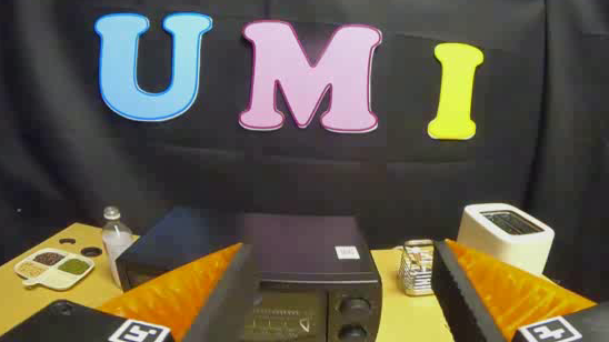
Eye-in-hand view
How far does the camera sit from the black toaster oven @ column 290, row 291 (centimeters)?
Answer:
About 41.1 centimeters
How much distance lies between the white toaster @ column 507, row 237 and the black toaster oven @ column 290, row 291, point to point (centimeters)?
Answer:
About 37.1 centimeters
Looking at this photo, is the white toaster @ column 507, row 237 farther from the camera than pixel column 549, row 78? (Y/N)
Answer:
N
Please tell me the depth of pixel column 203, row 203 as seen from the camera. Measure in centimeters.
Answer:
About 92.4 centimeters
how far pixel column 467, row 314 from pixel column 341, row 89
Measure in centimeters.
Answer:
About 85.1 centimeters
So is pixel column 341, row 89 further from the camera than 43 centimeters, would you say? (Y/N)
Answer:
Y
